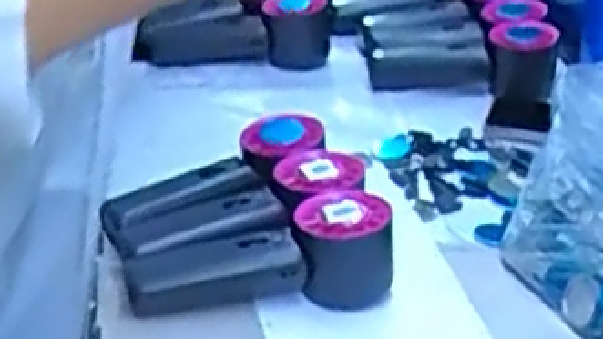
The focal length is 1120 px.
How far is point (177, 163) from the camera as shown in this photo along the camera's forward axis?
860 millimetres

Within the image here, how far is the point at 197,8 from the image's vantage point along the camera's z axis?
1.07 m

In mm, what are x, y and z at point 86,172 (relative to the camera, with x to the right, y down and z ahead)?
(-141, 2, 748)

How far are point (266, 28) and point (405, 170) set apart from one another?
0.814ft

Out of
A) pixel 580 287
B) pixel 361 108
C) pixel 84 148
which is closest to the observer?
pixel 580 287

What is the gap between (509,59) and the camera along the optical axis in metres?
0.94

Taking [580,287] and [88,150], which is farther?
[88,150]

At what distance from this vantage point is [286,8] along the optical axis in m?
1.02

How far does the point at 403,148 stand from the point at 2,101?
0.40 m

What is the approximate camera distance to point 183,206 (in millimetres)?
727

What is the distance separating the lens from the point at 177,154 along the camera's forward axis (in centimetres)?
87.4

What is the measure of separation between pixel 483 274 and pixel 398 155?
0.19m

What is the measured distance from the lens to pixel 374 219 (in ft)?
2.15

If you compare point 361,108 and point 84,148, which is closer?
point 84,148

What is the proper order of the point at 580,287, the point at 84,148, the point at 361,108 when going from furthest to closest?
1. the point at 361,108
2. the point at 84,148
3. the point at 580,287

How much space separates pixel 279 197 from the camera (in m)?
0.70

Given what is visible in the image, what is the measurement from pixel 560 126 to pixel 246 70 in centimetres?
37.4

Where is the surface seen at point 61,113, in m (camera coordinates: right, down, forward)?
(-0.157, -0.036, 0.745)

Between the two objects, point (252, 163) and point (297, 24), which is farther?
point (297, 24)

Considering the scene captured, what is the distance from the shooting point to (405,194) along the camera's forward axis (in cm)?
80.5

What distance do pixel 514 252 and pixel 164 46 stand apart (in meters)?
0.46

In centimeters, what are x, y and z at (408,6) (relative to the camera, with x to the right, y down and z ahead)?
(10.8, -16.3, 113.0)

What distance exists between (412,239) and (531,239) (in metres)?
0.08
